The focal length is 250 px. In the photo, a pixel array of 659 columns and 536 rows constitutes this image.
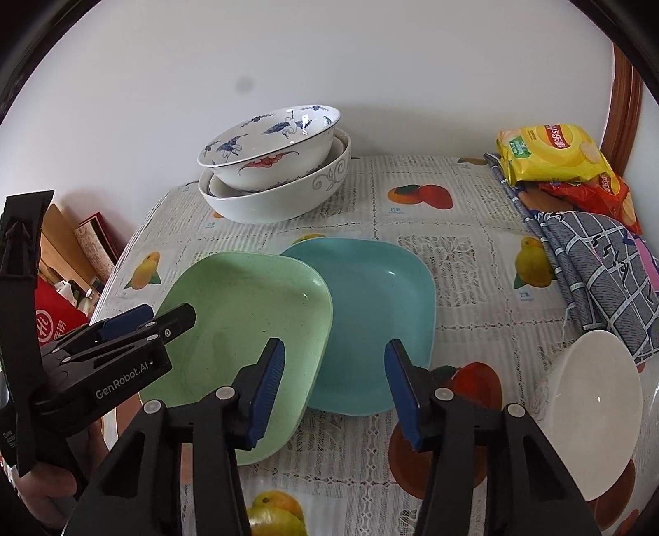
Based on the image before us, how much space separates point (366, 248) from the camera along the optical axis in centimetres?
21.8

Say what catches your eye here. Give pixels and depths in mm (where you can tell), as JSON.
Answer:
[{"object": "white bowl", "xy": [593, 412]}, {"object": "teal plate", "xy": [379, 289], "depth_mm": 213}, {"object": "checked cloth", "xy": [597, 264]}, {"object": "green plate", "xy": [239, 313], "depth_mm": 190}]

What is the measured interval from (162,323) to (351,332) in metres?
0.140

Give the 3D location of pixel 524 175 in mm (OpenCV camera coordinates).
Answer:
(252, -141, 246)

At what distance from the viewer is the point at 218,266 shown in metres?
0.191

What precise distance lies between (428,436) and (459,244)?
0.217 meters

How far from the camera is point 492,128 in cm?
30.8

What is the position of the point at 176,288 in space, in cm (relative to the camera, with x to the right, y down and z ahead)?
(-12.8, 0.6, 17.7)

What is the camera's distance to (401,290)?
20.7cm

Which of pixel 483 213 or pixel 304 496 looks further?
pixel 483 213

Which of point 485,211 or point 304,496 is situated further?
point 485,211

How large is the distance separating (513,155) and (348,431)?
36.5 cm

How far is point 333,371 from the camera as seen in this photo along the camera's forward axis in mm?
182

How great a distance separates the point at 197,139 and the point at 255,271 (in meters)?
0.352

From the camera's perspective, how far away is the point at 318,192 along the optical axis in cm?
24.6

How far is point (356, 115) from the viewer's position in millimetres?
331

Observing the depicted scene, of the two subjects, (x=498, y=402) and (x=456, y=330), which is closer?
(x=498, y=402)

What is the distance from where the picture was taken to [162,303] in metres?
0.168
